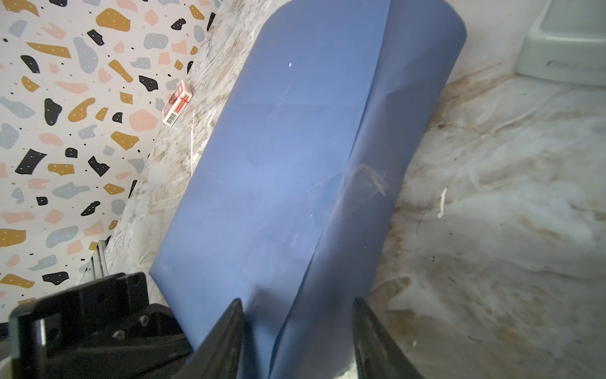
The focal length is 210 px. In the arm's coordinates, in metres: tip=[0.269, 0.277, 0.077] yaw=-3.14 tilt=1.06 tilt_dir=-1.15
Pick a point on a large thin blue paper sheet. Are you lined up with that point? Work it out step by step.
Large thin blue paper sheet: at (281, 224)
Going straight down, the gripper lands at: (296, 308)
Error right in the image ≈ 0.000 m
Error up in the image ≈ 0.033 m
Image right, in the arm's axes = (cos(yaw), sin(yaw)) = (cos(-3.14), sin(-3.14)) = (-1.000, -0.002)
Image up, in the arm's axes = (-sin(yaw), cos(yaw)) = (0.002, -1.000)
Move = error right · image right + error up · image up = 0.000 · (-1.000, -0.002) + 0.033 · (0.002, -1.000) = (0.000, -0.033) m
Target = tip + move = (0.269, 0.277) + (0.000, -0.033) = (0.269, 0.244) m
Length of the move = √(0.000² + (-0.033)²) = 0.033 m
Lined up (within 0.02 m)? 0.033 ≥ 0.02, so no
